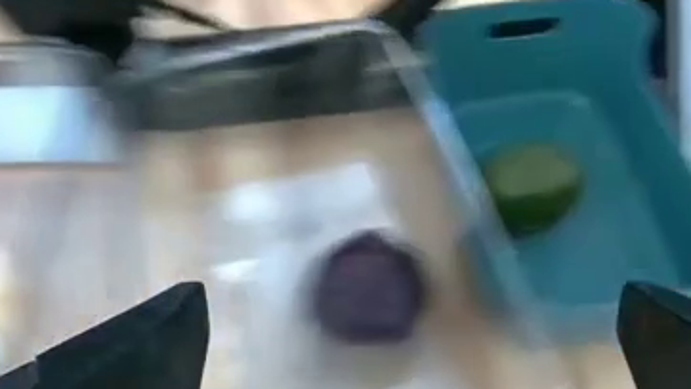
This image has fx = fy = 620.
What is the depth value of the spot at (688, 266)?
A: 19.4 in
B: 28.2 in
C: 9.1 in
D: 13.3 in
D
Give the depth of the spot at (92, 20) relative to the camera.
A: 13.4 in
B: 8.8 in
A
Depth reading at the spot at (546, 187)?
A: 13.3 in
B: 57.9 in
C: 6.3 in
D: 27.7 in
A
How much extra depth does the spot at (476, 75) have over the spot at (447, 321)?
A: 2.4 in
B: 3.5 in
A
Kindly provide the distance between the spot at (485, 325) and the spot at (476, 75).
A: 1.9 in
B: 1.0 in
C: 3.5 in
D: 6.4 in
D
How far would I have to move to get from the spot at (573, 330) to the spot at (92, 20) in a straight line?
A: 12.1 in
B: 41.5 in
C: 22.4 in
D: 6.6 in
A
